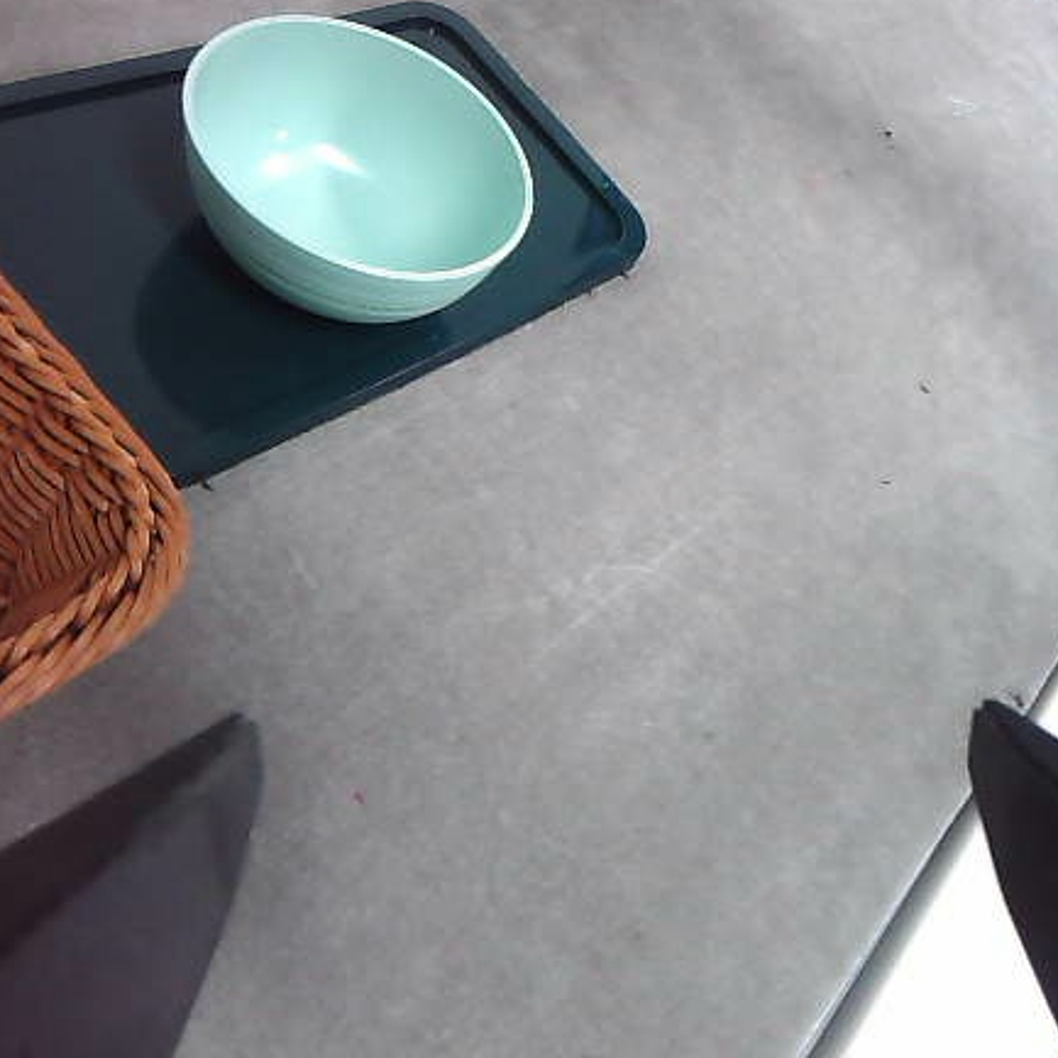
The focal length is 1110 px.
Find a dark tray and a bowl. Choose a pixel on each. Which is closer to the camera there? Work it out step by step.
Dark tray: at (59, 167), depth ≈ 39.1 cm
Bowl: at (360, 179), depth ≈ 44.8 cm
Depths: 39.1 < 44.8
Closer: dark tray
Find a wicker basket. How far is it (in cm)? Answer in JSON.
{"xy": [1, 526], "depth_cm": 29.8}
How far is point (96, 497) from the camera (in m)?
0.280
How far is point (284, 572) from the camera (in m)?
0.352
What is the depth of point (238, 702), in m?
0.325
